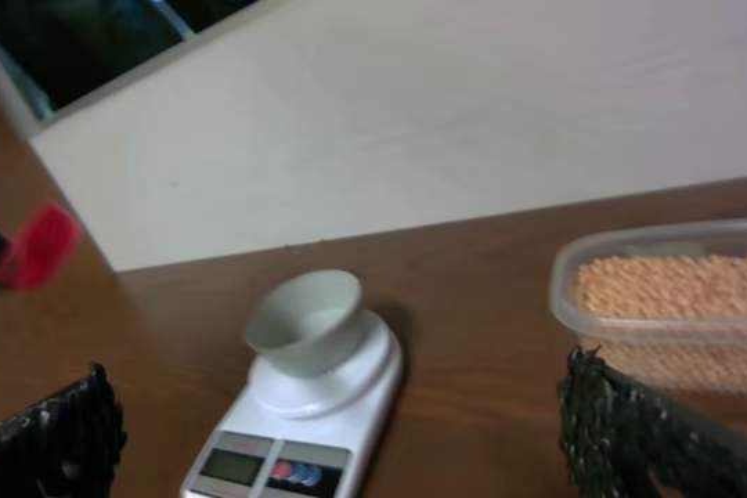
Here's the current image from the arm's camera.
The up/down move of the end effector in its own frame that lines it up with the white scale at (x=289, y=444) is 23.1cm down.
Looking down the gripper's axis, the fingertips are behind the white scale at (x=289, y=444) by 19.6cm.
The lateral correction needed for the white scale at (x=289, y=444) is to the left.
